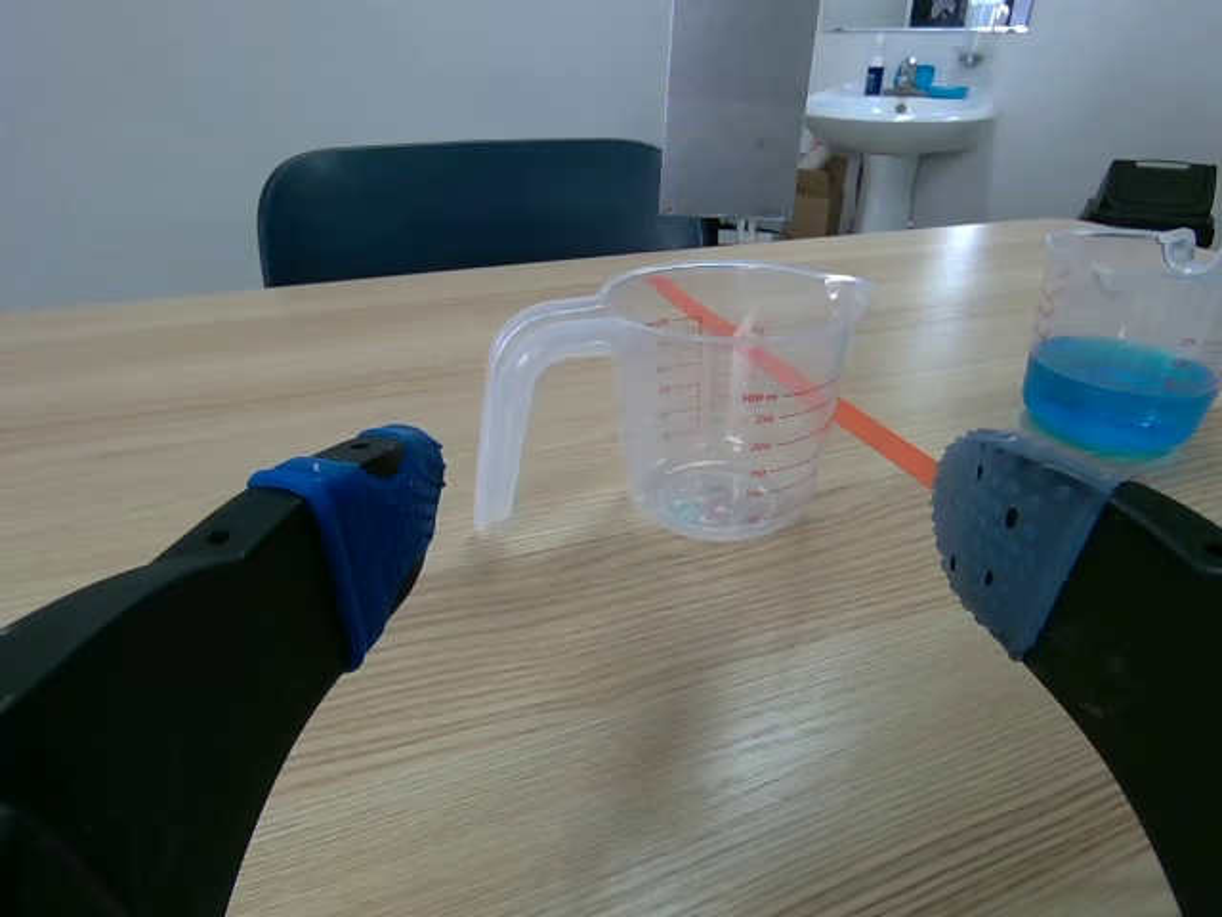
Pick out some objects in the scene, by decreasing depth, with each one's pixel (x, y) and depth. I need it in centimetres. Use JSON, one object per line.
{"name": "soap bottle", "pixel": [875, 71], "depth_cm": 187.8}
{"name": "white pedestal sink", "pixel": [890, 134], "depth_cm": 169.5}
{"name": "dark blue chair", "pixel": [354, 213], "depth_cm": 65.7}
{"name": "red tape strip", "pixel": [896, 449], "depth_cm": 36.1}
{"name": "beaker with blue liquid", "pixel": [1125, 356], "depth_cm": 32.8}
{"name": "clear plastic measuring cup", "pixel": [728, 375], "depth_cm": 24.6}

